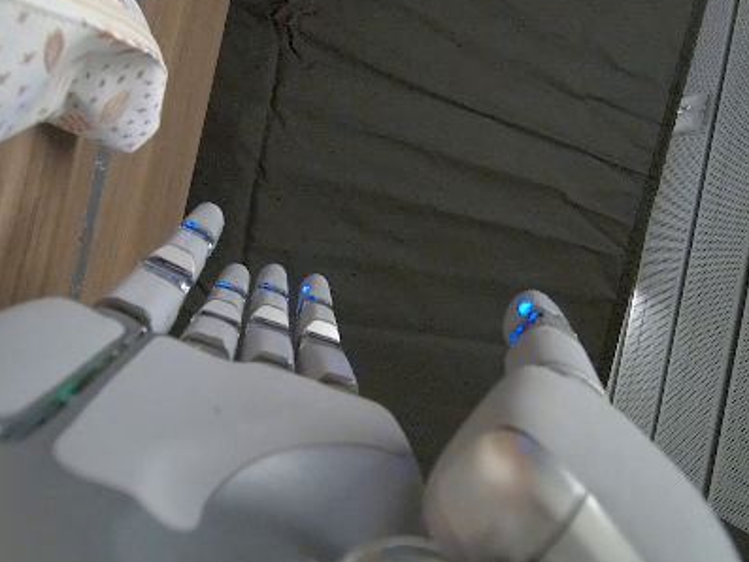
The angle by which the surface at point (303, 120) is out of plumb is 10 deg.
